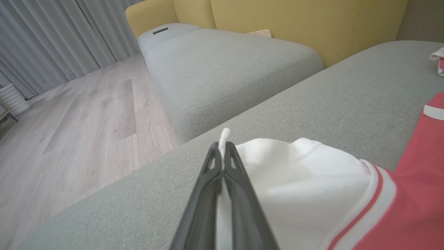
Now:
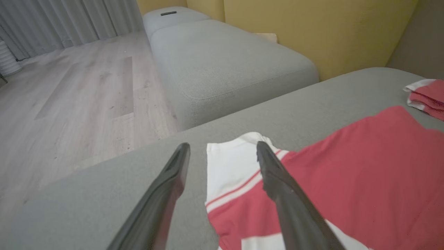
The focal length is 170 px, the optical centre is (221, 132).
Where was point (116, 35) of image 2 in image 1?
[116, 61]
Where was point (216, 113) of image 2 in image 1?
[216, 121]
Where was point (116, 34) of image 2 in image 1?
[116, 60]
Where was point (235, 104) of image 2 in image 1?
[235, 107]
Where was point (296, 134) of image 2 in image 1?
[311, 131]
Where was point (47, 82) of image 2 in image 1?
[54, 116]
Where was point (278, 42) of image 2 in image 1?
[272, 37]
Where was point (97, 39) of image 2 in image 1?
[99, 67]
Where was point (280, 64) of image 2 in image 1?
[278, 57]
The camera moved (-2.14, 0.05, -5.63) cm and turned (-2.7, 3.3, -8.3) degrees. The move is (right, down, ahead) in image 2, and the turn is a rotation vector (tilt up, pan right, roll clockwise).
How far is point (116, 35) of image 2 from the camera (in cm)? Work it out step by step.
Match in image 1: (116, 61)
Lens distortion: small
Without the rotation = (116, 61) rotated by (2.7, -3.3, 8.3) degrees = (112, 32)
Parallax in x = 112 - 116 = -4 px, too small to triangulate
Estimated depth: about 290.8 cm
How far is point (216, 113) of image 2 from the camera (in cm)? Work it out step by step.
Match in image 1: (216, 121)
Lens distortion: small
Without the rotation = (216, 121) rotated by (2.7, -3.3, 8.3) degrees = (208, 112)
Parallax in x = 208 - 216 = -8 px, too small to triangulate
Estimated depth: about 55.2 cm
